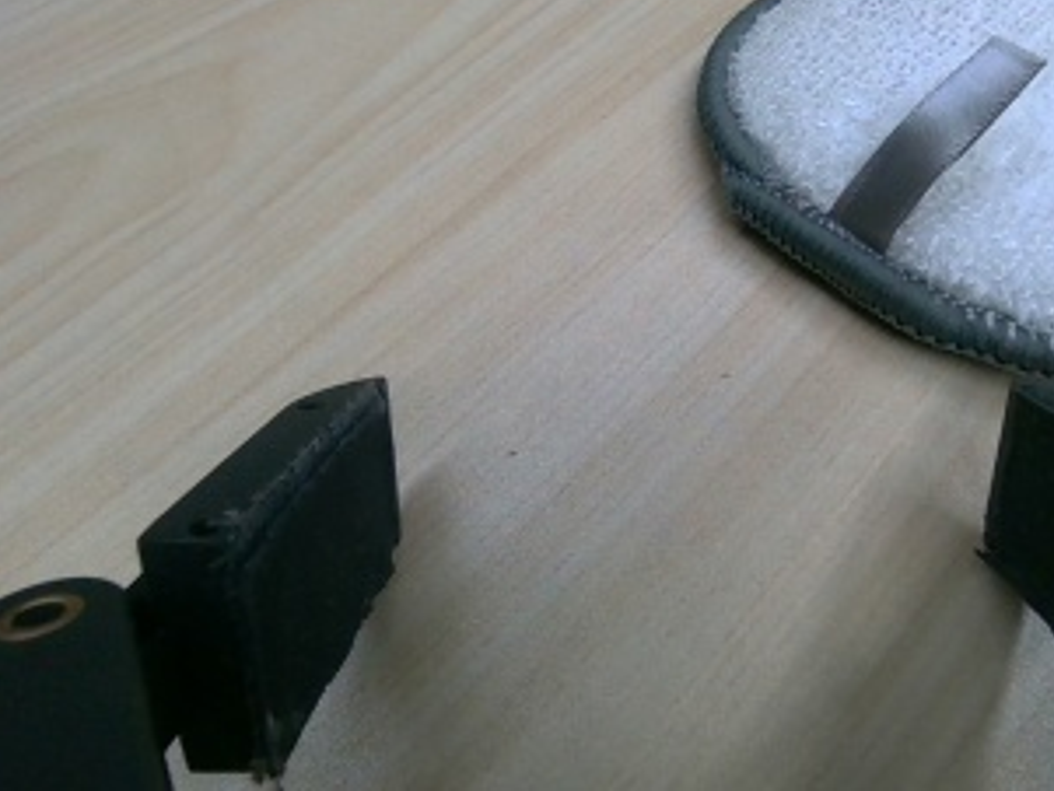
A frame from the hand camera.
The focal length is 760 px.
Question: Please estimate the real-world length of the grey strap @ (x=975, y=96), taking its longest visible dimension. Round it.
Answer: I'd guess 4 cm.

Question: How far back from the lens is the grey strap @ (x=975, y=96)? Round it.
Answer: 11 cm from the camera.

